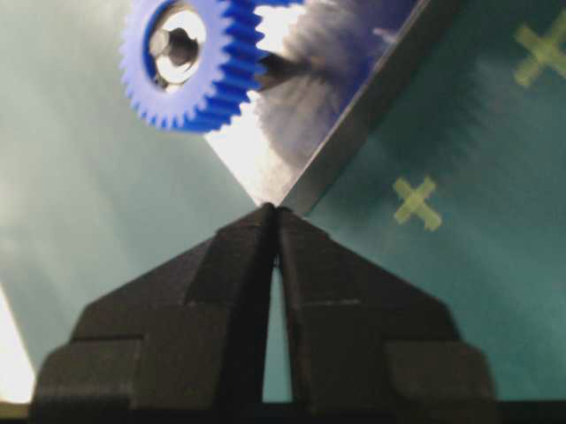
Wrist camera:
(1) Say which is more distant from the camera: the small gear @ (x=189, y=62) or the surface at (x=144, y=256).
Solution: The surface at (x=144, y=256)
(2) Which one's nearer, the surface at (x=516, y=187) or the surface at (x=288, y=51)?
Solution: The surface at (x=516, y=187)
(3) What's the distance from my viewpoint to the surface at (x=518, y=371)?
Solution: Approximately 206 millimeters
